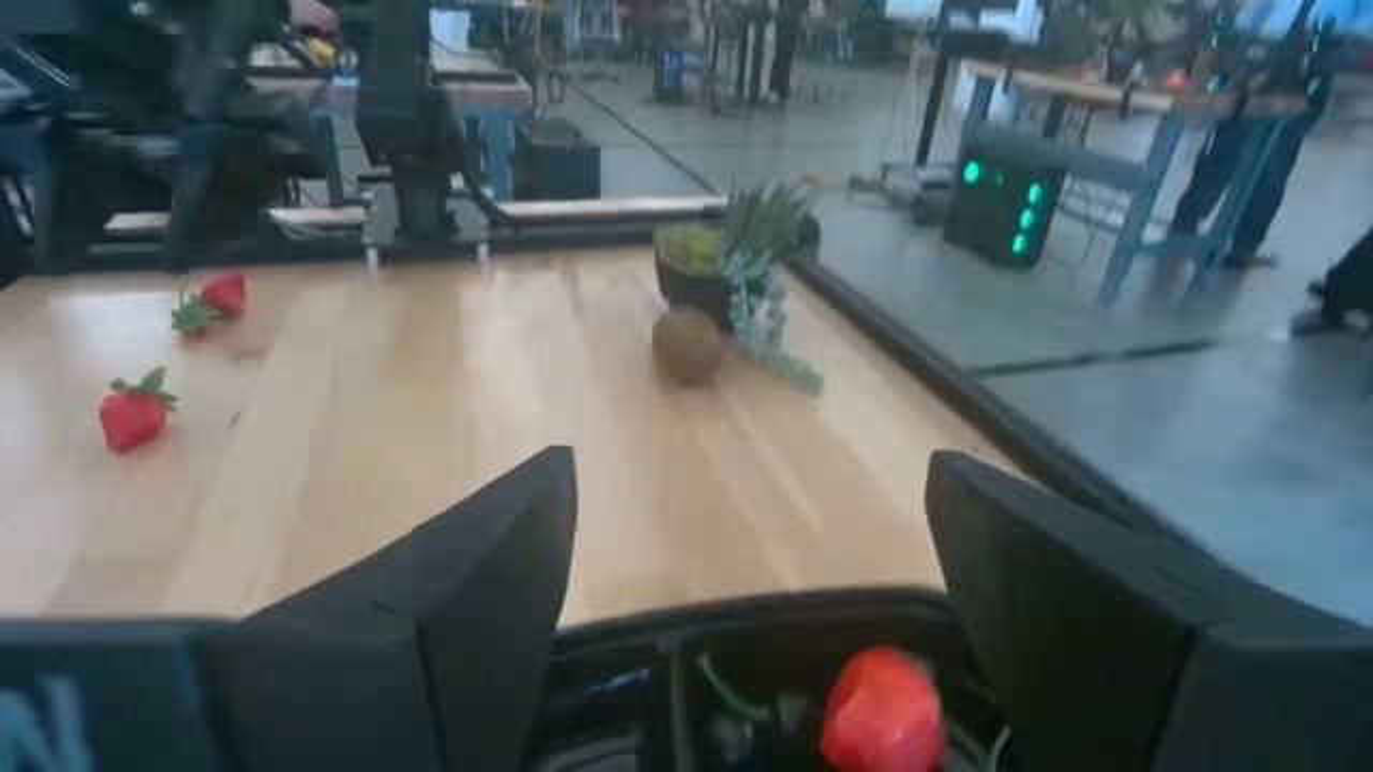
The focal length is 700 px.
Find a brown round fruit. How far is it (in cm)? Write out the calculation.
Position in the image: (689, 342)
Edge pixels: (661, 318), (714, 372)
Apparent size = √((714 − 661)² + (372 − 318)²) = 76 px
Actual size ≈ 5.5 cm
Distance = focal length × actual size ÷ apparent size = 700 × 5.5 ÷ 76 = 50.7 cm
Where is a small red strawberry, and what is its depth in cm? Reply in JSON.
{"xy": [226, 288], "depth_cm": 56.0}
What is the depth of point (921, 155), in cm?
386.0
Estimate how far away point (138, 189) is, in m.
0.403
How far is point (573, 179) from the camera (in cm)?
245.9
